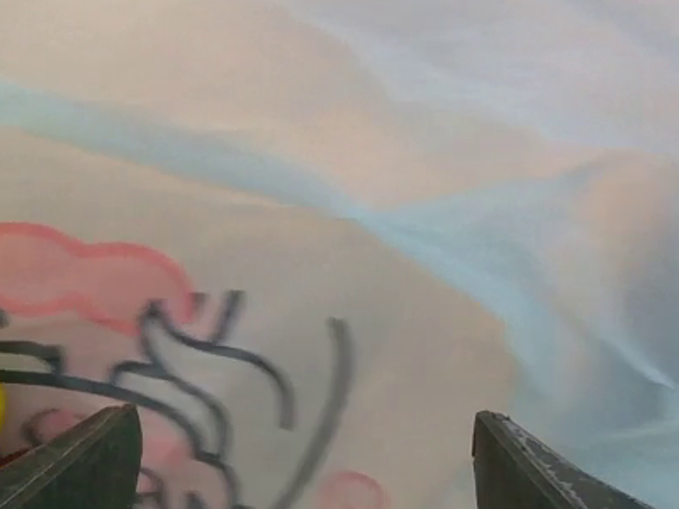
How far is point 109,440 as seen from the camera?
0.415 ft

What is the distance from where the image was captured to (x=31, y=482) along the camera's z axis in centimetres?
9.8

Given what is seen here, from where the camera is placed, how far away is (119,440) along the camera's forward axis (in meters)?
0.133

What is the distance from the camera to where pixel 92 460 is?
0.381 feet
